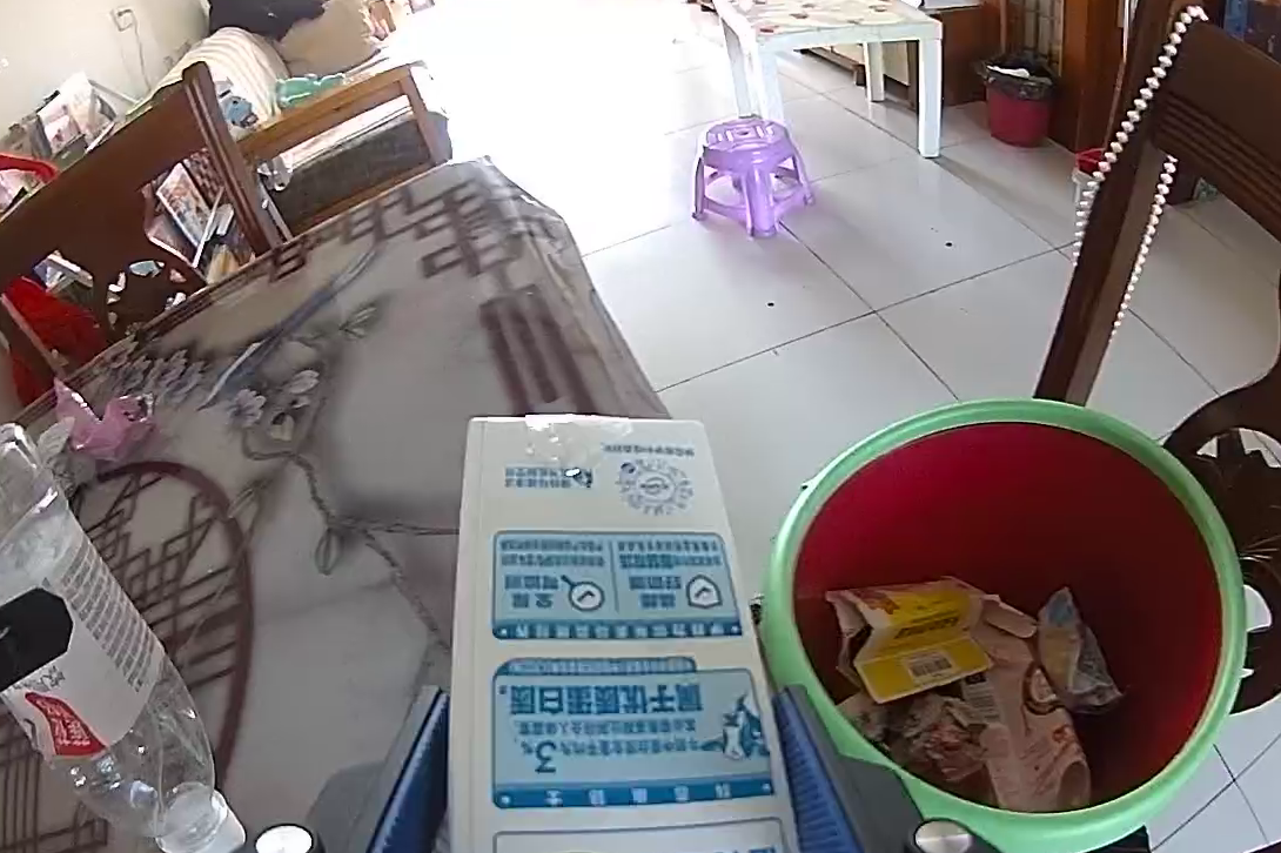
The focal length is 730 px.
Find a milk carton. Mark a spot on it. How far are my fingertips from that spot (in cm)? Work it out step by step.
Where the fingertips would meet: at (619, 719), depth ≈ 12.9 cm
Milk carton: at (615, 689), depth ≈ 11.3 cm
Forward = object depth - fingertip depth = 11.3 - 12.9 = -1.6 cm
Right of the fingertips ≈ -0.1 cm
Down from the fingertips ≈ -1.0 cm
Total distance = √(forward² + right² + down²) = √((-1.6)² + (-0.1)² + (-1.0)²) = 1.9 cm
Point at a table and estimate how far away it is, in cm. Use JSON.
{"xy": [339, 442], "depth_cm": 43.4}
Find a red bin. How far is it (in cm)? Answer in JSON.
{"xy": [1008, 501], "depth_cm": 38.8}
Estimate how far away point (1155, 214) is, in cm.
32.0
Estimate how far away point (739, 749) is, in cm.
10.8
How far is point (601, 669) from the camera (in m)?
0.12
